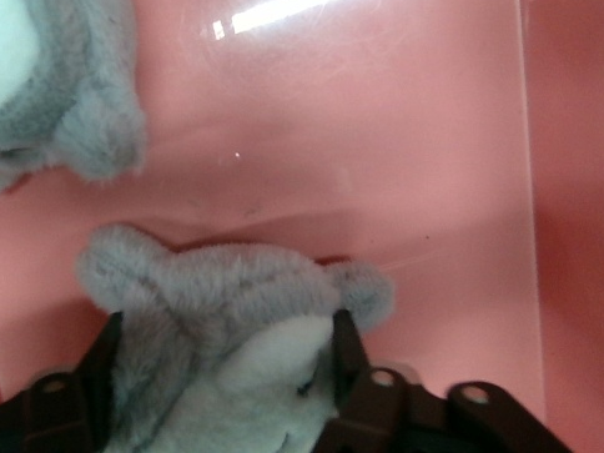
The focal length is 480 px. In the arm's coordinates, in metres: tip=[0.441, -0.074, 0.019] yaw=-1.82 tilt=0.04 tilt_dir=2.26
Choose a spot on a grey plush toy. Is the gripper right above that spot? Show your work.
Grey plush toy: pixel (235, 335)
Where the gripper would land: (230, 331)
Error right in the picture ≈ 0.003 m
Error up in the picture ≈ 0.011 m
Picture right, in the arm's axes = (cos(yaw), sin(yaw)) = (cos(-1.82), sin(-1.82)) = (-0.247, -0.969)
Picture up, in the arm's axes = (-sin(yaw), cos(yaw)) = (0.969, -0.247)
Move = error right * picture right + error up * picture up = 0.003 * (-0.247, -0.969) + 0.011 * (0.969, -0.247) = (0.010, -0.006) m
Target = tip + move = (0.441, -0.074) + (0.010, -0.006) = (0.451, -0.080) m
Length of the move = sqrt(0.010^2 + (-0.006)^2) = 0.012 m
Lined up (within 0.02 m)? 0.012 < 0.02, so yes
